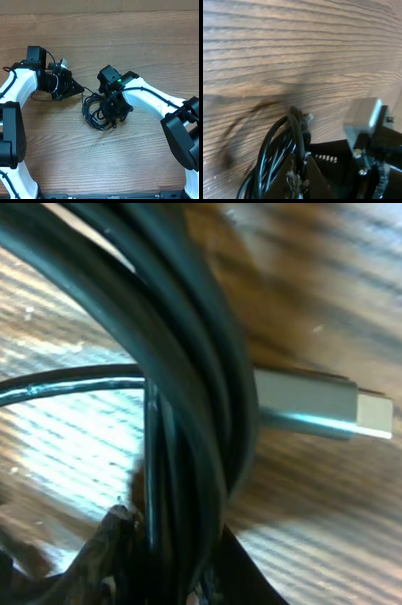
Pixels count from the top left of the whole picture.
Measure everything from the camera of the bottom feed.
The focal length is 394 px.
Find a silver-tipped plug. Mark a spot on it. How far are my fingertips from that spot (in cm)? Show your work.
Where the fingertips would meet: at (173, 529), depth: about 9.5 cm
Silver-tipped plug: at (325, 406), depth: about 7.5 cm
Ahead = object depth - fingertip depth = 7.5 - 9.5 = -2.0 cm
Right of the fingertips: about 2.9 cm
Down from the fingertips: about -3.1 cm
Total distance = sqrt(ahead^2 + right^2 + down^2) = sqrt((-2.0)^2 + 2.9^2 + (-3.1)^2) = 4.7 cm
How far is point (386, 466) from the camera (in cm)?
8.2
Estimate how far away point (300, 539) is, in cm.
9.5
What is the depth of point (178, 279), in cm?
6.2
